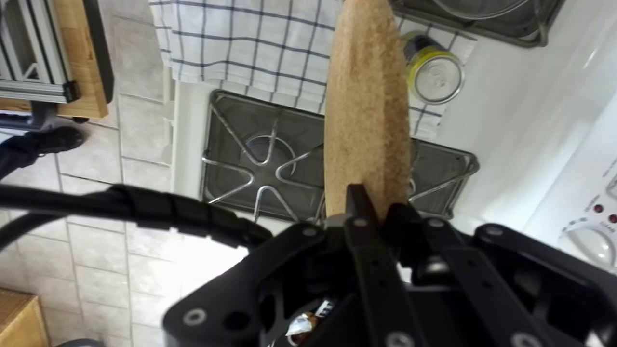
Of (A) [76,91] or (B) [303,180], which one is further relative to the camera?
(A) [76,91]

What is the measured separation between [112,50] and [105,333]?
214.5 cm

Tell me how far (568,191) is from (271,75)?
1.364 ft

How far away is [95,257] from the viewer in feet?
7.256

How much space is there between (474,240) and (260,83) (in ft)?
1.501

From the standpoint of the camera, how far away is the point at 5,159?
4.815 feet

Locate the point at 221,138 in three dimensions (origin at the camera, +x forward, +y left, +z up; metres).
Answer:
(0.577, 0.147, 0.060)

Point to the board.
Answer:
(367, 111)

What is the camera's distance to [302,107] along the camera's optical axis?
1.795 ft

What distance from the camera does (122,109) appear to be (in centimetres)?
163.9

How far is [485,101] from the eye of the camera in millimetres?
529

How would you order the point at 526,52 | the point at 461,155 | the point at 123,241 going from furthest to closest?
the point at 123,241 → the point at 461,155 → the point at 526,52

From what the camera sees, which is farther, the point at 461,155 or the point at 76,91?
the point at 76,91

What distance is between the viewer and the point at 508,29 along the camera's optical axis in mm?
482

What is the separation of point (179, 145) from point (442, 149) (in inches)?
16.98

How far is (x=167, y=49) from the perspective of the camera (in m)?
0.505

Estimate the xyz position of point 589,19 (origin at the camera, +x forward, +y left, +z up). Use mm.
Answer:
(466, -367, 205)

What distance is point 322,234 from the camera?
0.119 meters
